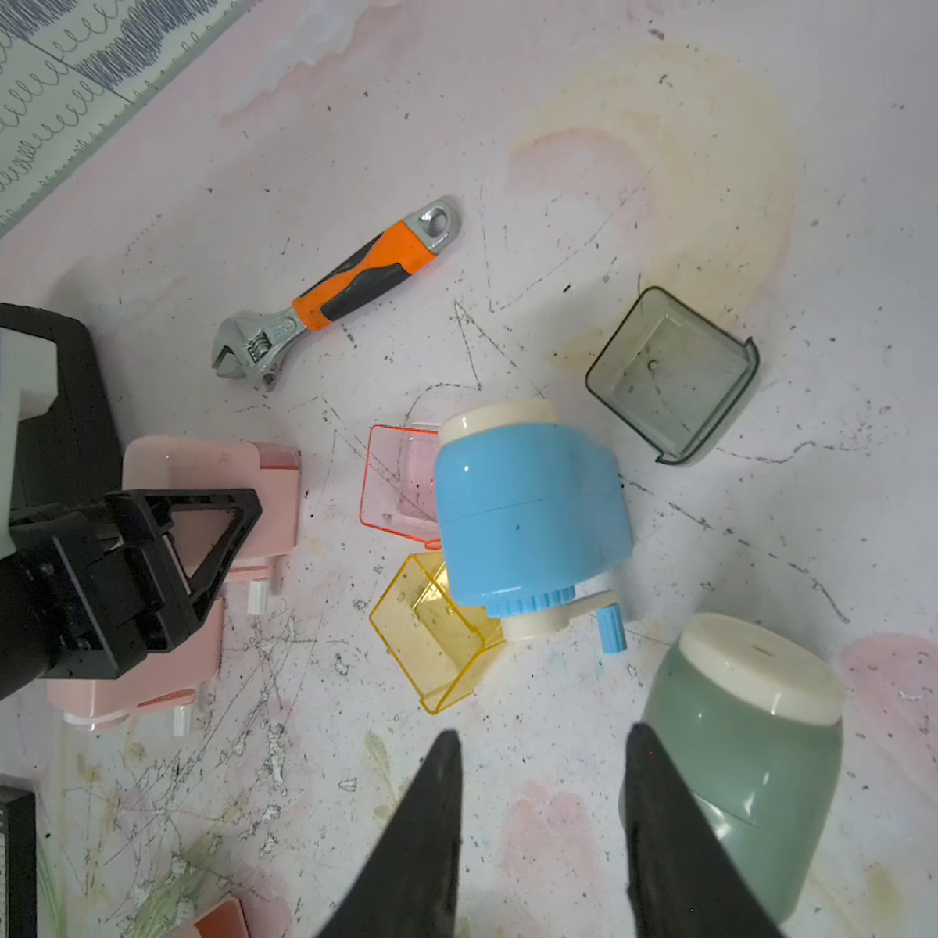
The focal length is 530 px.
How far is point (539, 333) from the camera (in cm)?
27.1
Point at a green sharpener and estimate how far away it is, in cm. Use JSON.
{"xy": [744, 747], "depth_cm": 14.5}
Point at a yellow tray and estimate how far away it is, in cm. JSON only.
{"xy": [434, 635], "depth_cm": 28.9}
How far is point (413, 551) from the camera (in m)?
0.30
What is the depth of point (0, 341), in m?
0.21
